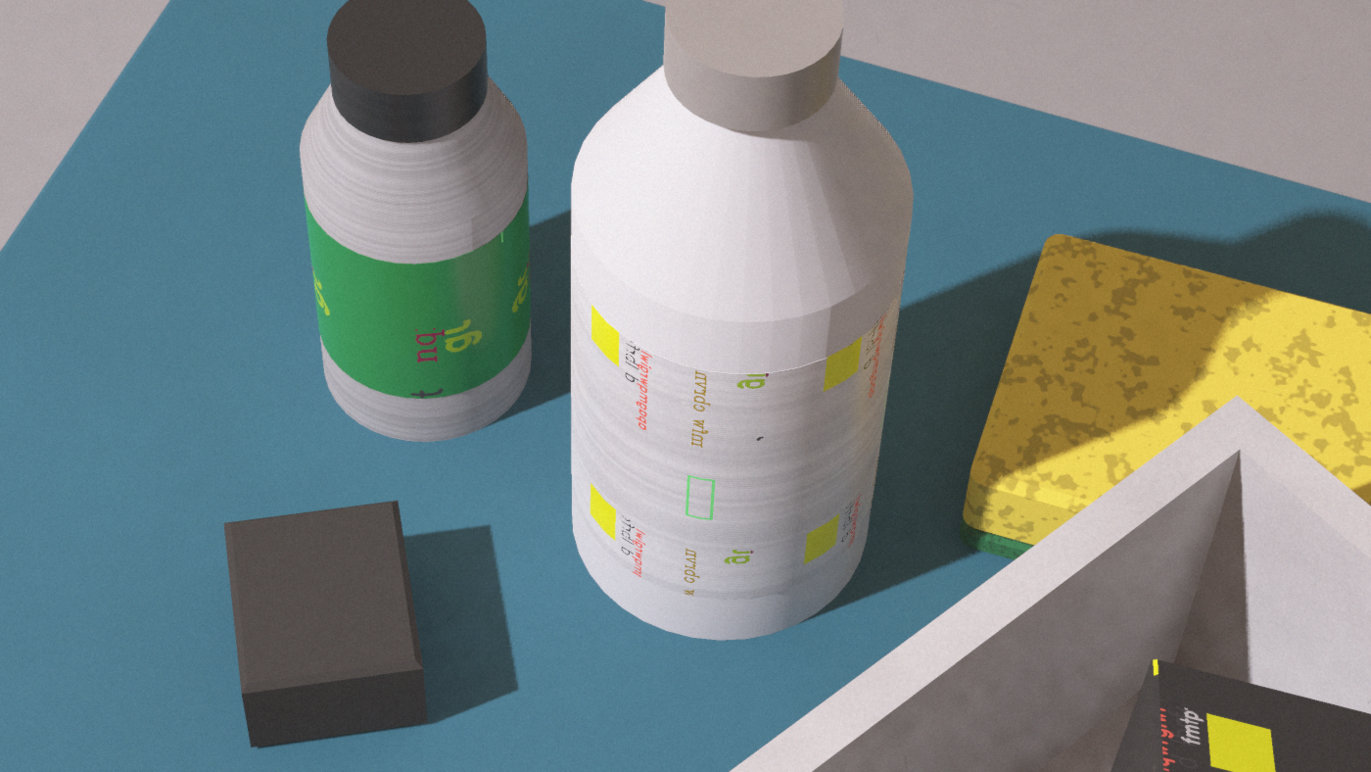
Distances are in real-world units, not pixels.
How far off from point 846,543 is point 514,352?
0.271 ft

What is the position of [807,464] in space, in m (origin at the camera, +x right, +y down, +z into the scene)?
(0.023, 0.015, 0.532)

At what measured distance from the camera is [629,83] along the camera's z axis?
0.667 m

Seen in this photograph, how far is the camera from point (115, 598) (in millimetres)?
576

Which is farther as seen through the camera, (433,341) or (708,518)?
(433,341)

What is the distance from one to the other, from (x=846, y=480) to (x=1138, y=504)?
6.5cm

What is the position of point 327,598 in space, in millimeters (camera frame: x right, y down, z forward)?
(-69, 41, 550)

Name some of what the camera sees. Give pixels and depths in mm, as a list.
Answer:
- bottle (733, 322): 494 mm

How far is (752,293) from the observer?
492 mm

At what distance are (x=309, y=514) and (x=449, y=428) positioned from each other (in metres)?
0.047

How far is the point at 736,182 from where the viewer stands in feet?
1.591

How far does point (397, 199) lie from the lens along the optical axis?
1.790 feet

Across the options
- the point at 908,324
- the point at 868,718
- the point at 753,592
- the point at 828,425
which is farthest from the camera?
the point at 908,324

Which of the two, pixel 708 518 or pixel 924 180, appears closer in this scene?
pixel 708 518

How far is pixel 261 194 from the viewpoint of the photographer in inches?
25.31

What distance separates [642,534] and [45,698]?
0.401 ft

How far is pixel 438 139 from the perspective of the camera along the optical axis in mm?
541

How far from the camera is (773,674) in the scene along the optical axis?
569 mm
